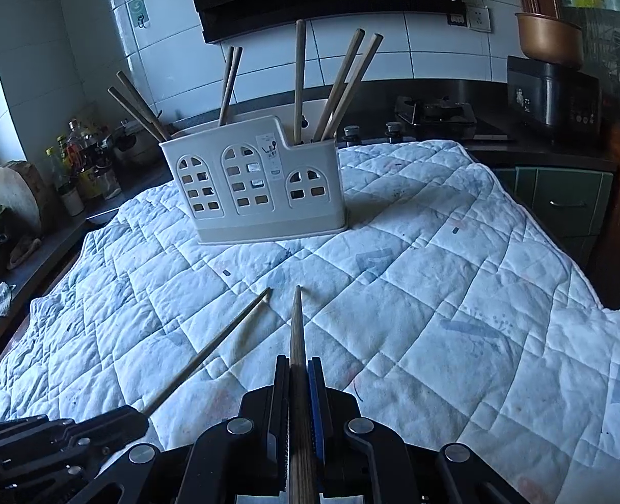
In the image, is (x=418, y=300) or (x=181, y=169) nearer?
(x=418, y=300)

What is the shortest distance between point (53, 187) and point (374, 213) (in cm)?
98.3

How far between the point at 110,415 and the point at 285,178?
270 mm

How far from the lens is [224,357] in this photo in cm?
23.2

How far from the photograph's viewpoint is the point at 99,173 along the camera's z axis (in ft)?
2.600

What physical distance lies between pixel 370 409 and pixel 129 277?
34.3 cm

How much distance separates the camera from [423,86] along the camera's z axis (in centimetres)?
97.2

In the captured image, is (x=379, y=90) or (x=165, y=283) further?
(x=379, y=90)

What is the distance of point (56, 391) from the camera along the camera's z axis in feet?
0.714

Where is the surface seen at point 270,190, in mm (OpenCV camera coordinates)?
(-42, -67, 334)

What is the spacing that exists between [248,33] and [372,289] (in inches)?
42.27

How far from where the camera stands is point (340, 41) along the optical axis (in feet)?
3.040

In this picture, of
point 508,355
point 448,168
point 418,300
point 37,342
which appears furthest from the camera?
point 448,168

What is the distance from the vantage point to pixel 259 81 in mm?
1023

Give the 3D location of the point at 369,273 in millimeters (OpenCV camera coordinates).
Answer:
(55, 19, 290)

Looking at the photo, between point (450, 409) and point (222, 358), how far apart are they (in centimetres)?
17.3

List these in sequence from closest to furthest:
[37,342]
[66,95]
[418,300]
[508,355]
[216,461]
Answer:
[216,461] < [508,355] < [418,300] < [37,342] < [66,95]

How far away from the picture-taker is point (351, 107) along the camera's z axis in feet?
3.395

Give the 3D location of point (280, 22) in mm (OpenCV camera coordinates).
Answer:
(-83, -774, 840)

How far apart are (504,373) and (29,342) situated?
54.0cm

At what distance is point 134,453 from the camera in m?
0.058

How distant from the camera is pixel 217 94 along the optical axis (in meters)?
1.046

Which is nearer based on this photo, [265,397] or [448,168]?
[265,397]
